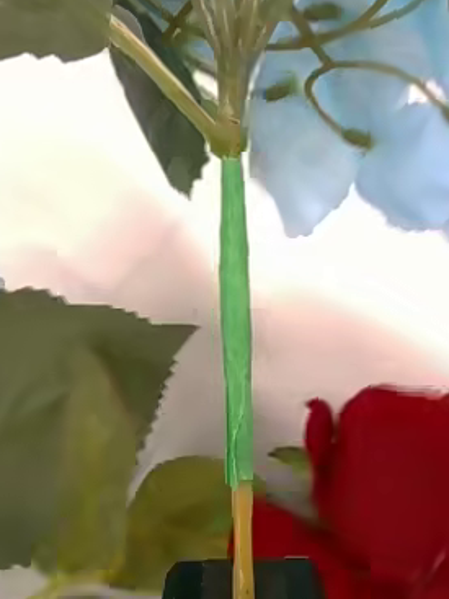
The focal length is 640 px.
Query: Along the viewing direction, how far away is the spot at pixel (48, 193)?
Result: 0.25 metres.
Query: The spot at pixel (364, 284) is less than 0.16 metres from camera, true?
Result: No.
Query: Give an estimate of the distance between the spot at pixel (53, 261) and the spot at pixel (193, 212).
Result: 0.06 metres.
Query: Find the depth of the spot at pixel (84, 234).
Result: 0.24 metres.
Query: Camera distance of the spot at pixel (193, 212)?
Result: 0.24 metres.
